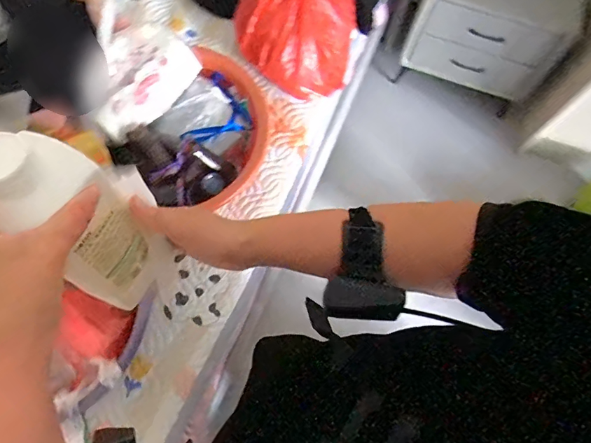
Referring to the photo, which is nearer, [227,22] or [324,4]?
[324,4]

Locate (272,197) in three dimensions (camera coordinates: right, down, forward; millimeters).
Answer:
(-57, -60, 1073)

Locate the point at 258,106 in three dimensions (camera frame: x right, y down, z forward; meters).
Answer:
(-0.084, -0.255, 0.987)

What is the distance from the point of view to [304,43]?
109.9 centimetres

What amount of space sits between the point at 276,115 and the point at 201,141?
250 mm

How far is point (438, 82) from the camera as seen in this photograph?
1868 millimetres

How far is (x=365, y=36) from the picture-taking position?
133.4cm

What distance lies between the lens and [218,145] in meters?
0.974

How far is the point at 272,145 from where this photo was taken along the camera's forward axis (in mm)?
1092

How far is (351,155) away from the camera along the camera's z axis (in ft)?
6.763

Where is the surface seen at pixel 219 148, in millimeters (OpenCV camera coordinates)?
(-168, -162, 976)

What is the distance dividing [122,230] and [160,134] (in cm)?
59.5

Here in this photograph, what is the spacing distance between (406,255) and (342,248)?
0.072m

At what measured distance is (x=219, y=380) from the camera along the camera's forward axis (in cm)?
108.2

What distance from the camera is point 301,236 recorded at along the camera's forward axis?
423 mm

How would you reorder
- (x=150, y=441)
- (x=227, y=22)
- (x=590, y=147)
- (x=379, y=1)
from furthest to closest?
1. (x=590, y=147)
2. (x=379, y=1)
3. (x=227, y=22)
4. (x=150, y=441)

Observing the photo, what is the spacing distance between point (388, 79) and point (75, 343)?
5.297 feet

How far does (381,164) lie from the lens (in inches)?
80.45

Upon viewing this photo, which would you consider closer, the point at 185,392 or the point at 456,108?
the point at 185,392

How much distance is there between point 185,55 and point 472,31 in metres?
1.123

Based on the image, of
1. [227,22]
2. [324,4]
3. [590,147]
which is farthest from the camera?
[590,147]

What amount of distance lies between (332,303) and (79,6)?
3.286 ft
